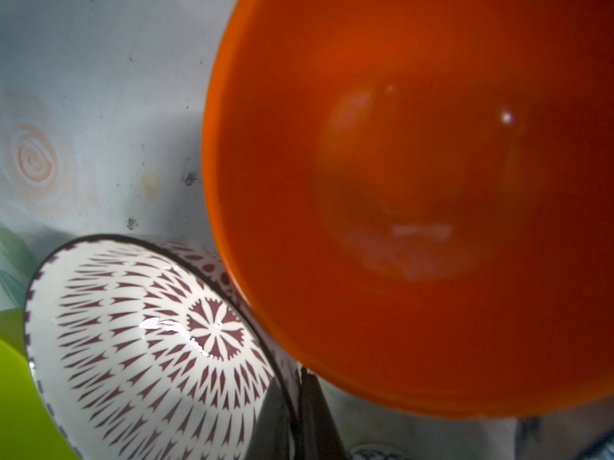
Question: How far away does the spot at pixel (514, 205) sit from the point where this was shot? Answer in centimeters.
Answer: Approximately 9.0 centimeters.

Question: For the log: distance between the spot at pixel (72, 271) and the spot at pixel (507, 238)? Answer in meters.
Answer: Approximately 0.154 meters.

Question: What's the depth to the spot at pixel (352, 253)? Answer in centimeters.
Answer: Approximately 9.8 centimeters.

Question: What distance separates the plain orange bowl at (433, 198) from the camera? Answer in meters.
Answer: Approximately 0.096 meters.

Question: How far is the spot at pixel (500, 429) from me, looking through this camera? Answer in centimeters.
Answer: Approximately 12.9 centimeters.

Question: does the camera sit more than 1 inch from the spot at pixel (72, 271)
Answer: Yes.

